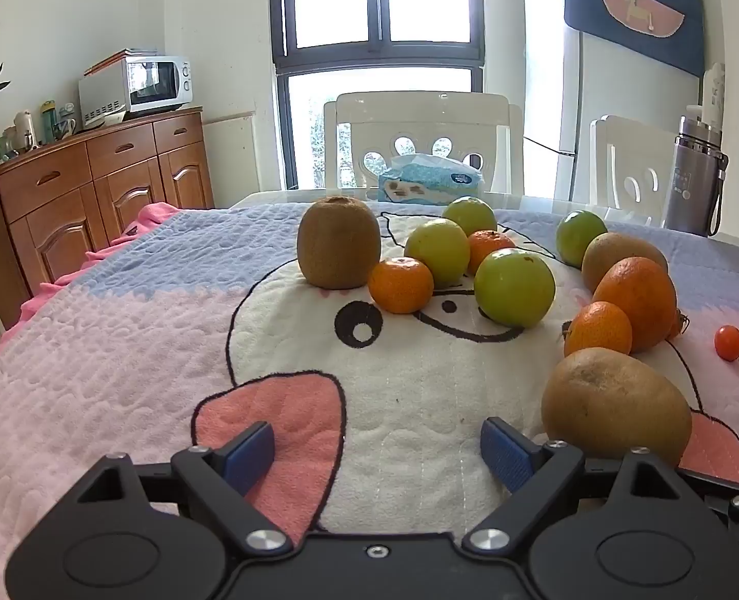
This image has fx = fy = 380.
How far away from the viewer does the upright kiwi at 338,242 sit?
0.242 m

If you stretched a string from the tissue pack at 430,179 straight to the upright kiwi at 338,242, how long would it be?
0.264 m

Measured from the camera, is the wooden sideboard at 94,183 farther than the tissue pack at 430,179? Yes or no?
Yes

Need to know if the spot at pixel 325,362 is further from the camera than the spot at pixel 650,414. Yes or no?
Yes

Compare the depth of the spot at pixel 360,363 and the spot at pixel 188,144. Which is farther?
The spot at pixel 188,144

